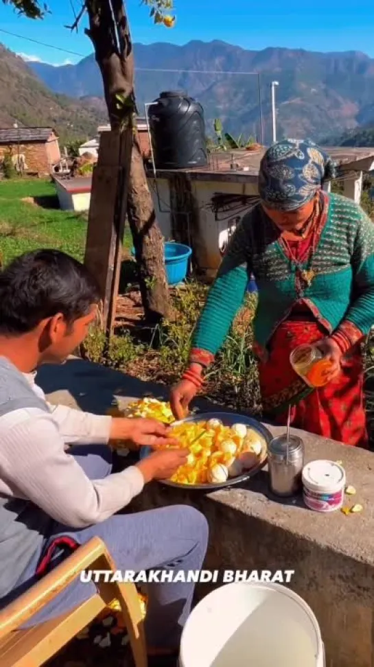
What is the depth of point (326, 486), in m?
1.964
